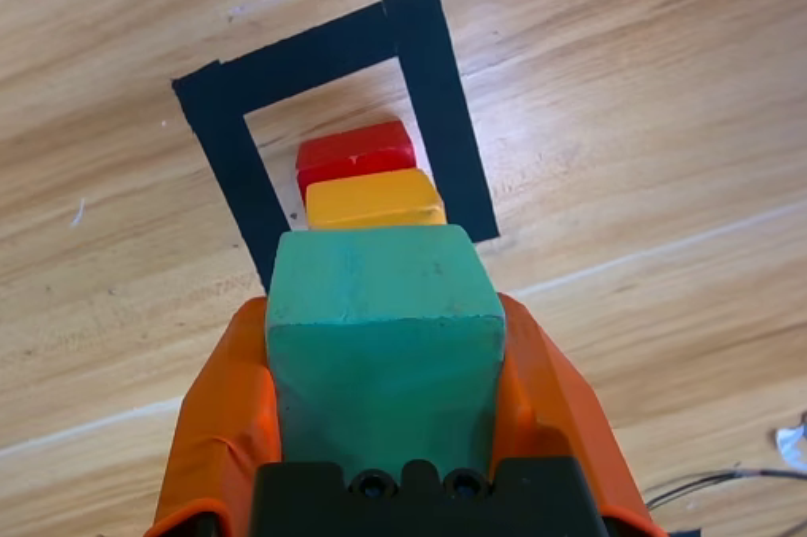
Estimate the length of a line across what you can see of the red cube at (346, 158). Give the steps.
Actual size ≈ 3.9 cm
Edge pixels: (298, 172), (409, 140)
Size in pixels = sqrt((409 - 298)^2 + (172 - 140)^2) = 116 px
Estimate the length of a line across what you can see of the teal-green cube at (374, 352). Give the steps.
Actual size ≈ 4.2 cm
Edge pixels: (269, 352), (502, 352)
Size in pixels = 502 - 269 = 233 px
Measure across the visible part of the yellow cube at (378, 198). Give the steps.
Actual size ≈ 3.8 cm
Edge pixels: (306, 202), (438, 196)
Size in pixels = sqrt((438 - 306)^2 + (202 - 196)^2) = 132 px
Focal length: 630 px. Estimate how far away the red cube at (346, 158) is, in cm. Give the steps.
Distance from the camera = focal length * actual size / size in pixels = 630 * 3.9 / 116 = 21.2 cm
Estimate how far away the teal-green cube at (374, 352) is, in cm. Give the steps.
Distance from the camera = focal length * actual size / size in pixels = 630 * 4.2 / 233 = 11.4 cm
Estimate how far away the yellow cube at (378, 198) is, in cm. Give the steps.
Distance from the camera = focal length * actual size / size in pixels = 630 * 3.8 / 132 = 18.1 cm
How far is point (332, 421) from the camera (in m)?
0.119
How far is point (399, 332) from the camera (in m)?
0.111
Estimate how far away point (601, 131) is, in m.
0.244
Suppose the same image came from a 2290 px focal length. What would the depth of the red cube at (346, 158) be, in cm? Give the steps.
Distance from the camera = focal length * actual size / size in pixels = 2290 * 3.9 / 116 = 77.0 cm
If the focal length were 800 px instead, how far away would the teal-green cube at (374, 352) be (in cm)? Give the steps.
Distance from the camera = focal length * actual size / size in pixels = 800 * 4.2 / 233 = 14.4 cm
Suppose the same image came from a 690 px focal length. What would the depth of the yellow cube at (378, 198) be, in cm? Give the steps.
Distance from the camera = focal length * actual size / size in pixels = 690 * 3.8 / 132 = 19.9 cm
